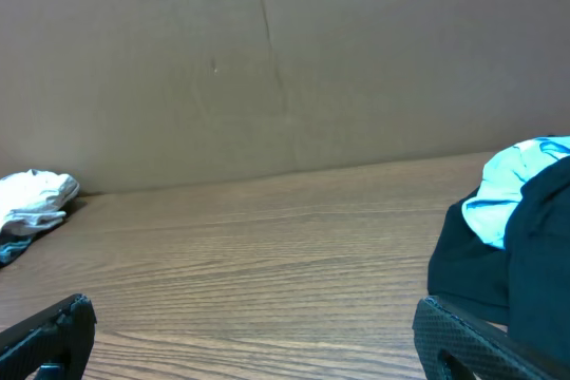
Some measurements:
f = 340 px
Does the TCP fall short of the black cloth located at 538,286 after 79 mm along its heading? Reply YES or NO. YES
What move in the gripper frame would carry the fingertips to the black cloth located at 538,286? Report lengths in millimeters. right: 230; down: 115; forward: 146
